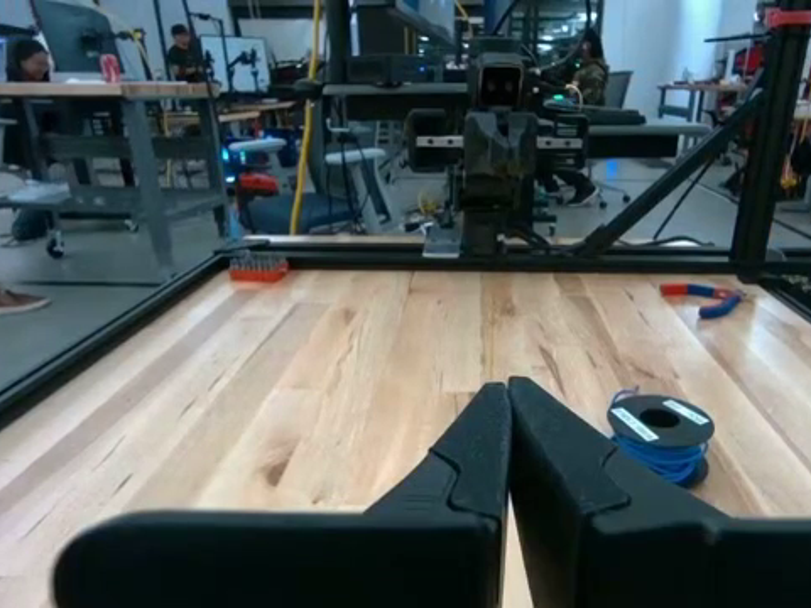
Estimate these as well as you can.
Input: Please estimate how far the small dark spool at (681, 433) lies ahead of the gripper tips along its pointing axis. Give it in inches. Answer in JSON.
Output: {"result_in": 8.1}
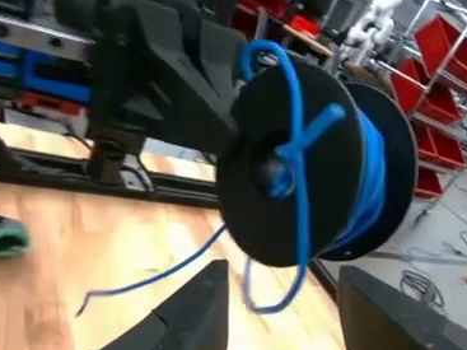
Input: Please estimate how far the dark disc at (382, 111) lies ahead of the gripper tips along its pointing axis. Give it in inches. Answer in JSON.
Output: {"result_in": 1.7}
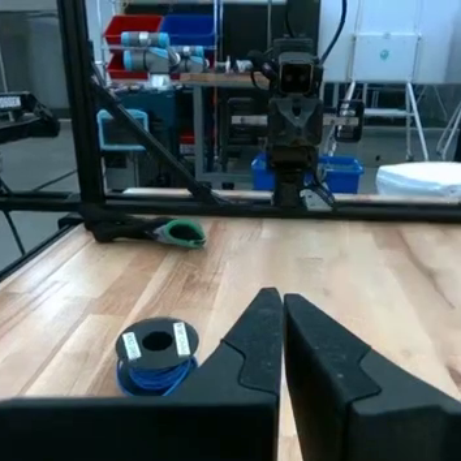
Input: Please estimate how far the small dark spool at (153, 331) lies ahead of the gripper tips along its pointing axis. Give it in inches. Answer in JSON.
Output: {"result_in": 8.2}
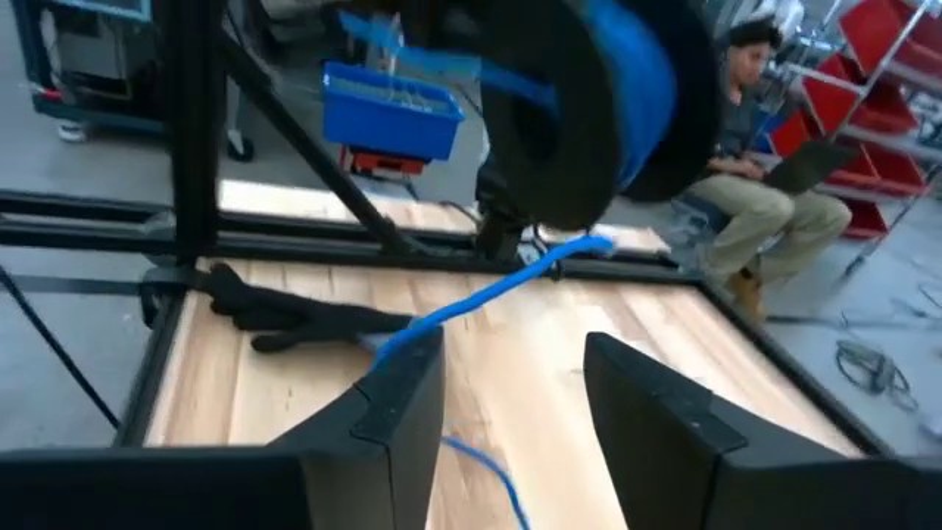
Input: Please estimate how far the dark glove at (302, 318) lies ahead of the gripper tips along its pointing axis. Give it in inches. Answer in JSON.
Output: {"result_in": 12.0}
